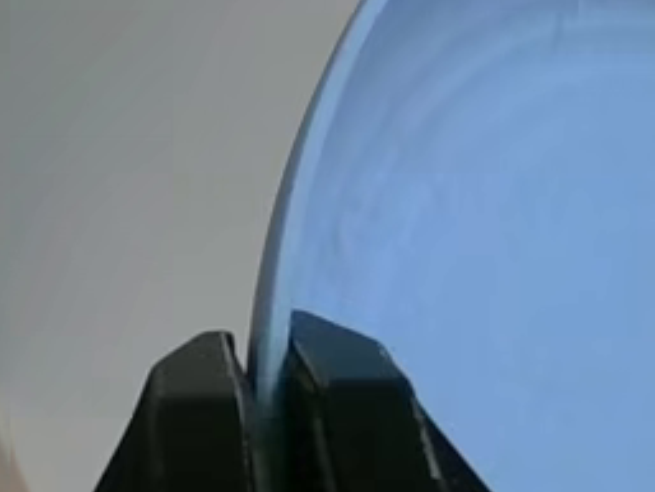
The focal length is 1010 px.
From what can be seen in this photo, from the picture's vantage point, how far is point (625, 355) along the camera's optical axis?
141 mm

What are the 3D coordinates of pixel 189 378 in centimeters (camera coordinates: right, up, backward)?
(-1.1, -1.0, -7.8)

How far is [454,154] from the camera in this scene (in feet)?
0.436

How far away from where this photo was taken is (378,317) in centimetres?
12.0

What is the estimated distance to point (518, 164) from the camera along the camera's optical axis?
13.9cm

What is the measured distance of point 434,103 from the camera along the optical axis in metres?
0.131

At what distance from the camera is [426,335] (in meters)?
0.124

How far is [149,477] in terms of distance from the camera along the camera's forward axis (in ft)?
0.223

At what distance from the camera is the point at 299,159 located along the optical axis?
0.097 meters

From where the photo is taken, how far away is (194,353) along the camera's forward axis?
83 mm
